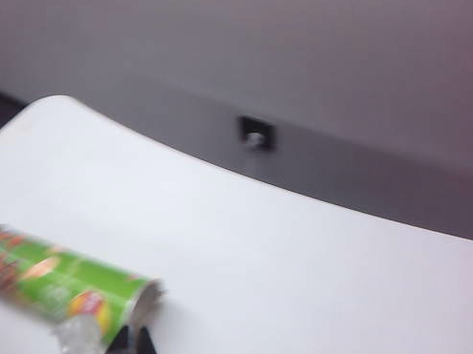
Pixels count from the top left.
remaining TCP advance to the tub located at (55, 276): 240 mm
the tub located at (55, 276) lateral side relative to the gripper: left
